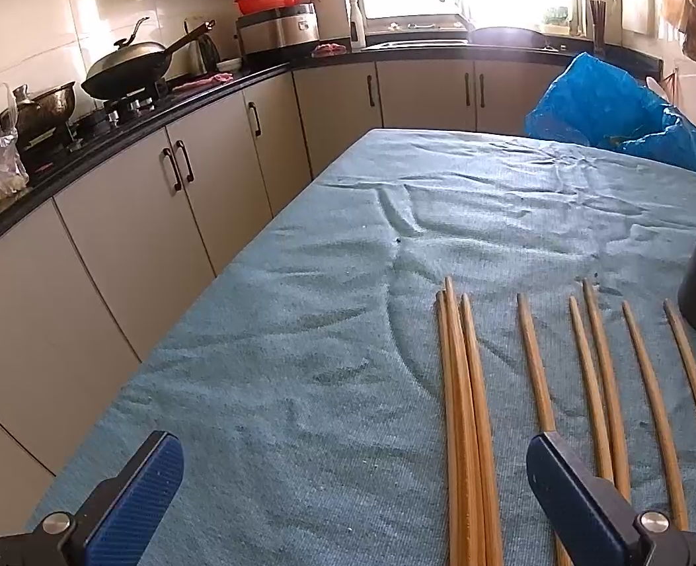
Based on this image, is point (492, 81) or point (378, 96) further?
point (378, 96)

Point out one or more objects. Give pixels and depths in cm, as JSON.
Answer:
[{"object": "kitchen counter", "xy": [49, 158], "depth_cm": 80.9}]

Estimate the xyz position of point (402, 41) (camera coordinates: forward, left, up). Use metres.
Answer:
(1.720, -0.255, 1.185)

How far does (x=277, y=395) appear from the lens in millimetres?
227

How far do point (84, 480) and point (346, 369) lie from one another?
18.0 cm

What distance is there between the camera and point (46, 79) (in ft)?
3.211

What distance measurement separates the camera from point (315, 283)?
31.1 centimetres

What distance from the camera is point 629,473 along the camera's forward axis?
0.492 feet

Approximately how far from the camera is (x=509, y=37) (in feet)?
4.192

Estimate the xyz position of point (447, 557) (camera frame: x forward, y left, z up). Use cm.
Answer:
(14.1, -4.3, -11.6)

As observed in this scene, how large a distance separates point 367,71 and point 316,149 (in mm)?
427

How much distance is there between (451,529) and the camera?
0.150 metres

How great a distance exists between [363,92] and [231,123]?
55.3 cm

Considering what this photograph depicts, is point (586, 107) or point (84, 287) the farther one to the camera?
point (84, 287)

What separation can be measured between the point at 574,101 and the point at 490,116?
737 millimetres

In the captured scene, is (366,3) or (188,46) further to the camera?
(366,3)

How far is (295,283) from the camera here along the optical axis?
1.030ft

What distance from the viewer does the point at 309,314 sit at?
282 mm
